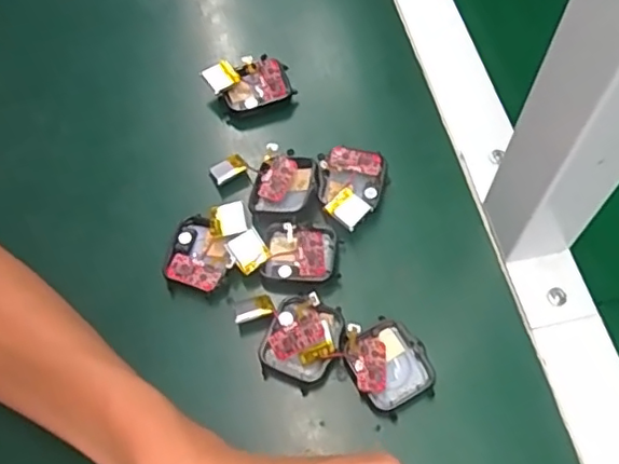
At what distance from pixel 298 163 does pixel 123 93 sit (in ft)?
0.463

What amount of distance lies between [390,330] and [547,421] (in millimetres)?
91

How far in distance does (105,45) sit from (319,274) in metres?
0.242

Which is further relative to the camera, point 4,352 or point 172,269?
point 172,269

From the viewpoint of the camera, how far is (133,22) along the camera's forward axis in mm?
464

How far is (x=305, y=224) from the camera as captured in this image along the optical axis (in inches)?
14.39

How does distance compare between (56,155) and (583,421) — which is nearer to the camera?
(583,421)

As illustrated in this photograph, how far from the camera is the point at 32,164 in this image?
1.317 ft

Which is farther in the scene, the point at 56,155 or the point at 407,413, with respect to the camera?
the point at 56,155

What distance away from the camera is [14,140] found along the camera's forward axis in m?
0.415

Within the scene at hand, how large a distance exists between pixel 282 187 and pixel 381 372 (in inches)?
4.92

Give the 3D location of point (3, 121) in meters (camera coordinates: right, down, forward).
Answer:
(-0.203, -0.073, 0.421)

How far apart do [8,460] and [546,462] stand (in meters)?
0.270

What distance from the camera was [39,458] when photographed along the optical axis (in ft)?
1.043

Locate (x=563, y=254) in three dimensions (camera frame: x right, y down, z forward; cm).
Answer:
(14.5, 1.3, 36.3)

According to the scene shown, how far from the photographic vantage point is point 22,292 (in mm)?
303

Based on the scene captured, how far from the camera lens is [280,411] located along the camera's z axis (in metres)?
0.332

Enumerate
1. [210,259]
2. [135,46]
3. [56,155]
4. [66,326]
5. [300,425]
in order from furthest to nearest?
1. [135,46]
2. [56,155]
3. [210,259]
4. [300,425]
5. [66,326]

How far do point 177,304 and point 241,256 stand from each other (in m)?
0.046

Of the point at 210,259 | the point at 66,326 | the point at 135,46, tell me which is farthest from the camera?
the point at 135,46

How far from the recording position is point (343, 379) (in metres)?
0.338

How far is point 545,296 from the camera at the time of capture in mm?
353

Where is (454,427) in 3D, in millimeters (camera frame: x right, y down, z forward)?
(75, 101, 326)
